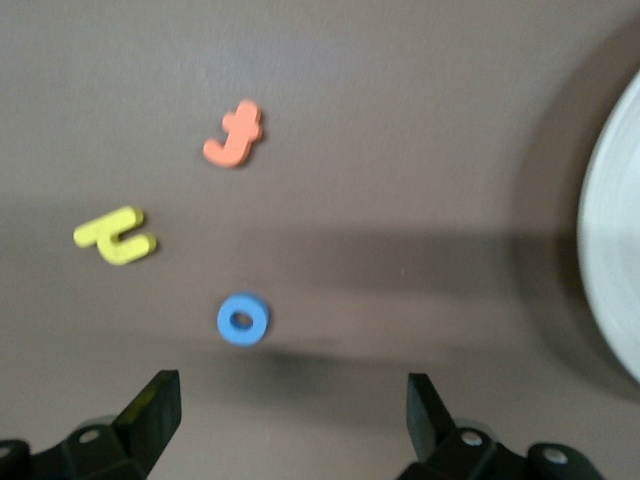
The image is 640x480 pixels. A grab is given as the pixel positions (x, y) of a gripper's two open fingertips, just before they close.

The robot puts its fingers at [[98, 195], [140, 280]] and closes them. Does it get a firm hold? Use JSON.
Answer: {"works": true}

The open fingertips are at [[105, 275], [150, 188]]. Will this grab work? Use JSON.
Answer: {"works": true}

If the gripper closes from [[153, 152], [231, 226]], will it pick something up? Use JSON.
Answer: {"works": false, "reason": "misses"}

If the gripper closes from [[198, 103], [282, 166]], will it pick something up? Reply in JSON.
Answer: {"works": true}

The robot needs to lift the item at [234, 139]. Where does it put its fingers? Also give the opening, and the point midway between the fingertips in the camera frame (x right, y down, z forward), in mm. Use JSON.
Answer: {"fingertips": [[204, 110], [273, 163]], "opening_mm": 39, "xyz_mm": [-38, -48, 178]}

